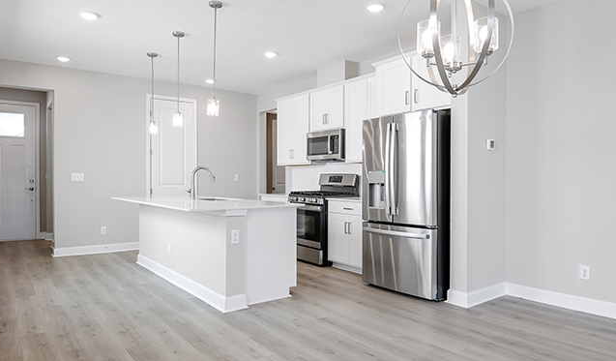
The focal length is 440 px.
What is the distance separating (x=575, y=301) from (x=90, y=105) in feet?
20.6

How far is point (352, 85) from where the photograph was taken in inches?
212

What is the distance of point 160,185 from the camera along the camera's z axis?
6.90m

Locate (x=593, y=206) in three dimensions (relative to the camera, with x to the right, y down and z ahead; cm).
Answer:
(229, 21, 354)

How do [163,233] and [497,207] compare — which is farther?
[163,233]

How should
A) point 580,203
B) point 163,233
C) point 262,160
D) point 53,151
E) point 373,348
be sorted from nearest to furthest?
point 373,348 → point 580,203 → point 163,233 → point 53,151 → point 262,160

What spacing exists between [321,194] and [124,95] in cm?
336

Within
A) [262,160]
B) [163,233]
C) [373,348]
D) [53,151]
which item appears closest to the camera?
[373,348]

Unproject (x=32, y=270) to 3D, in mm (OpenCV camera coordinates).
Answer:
(-3178, 1034, 5146)

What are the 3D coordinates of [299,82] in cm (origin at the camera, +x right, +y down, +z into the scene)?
(-14, -155, 696)

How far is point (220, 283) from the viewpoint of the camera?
3662mm

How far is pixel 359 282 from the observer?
4609 mm

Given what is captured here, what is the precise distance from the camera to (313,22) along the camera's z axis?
167 inches

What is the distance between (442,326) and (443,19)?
2.69 metres

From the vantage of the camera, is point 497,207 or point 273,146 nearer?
point 497,207

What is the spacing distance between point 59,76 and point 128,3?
9.65 feet

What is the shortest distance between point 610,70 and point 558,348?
2.17 meters

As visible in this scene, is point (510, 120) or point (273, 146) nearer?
point (510, 120)

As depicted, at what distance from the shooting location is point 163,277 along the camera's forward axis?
476 centimetres

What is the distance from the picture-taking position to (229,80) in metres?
6.87

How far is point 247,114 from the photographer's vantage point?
788 centimetres

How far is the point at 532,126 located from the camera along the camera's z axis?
12.8ft

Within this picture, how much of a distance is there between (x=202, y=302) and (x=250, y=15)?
2.62 metres
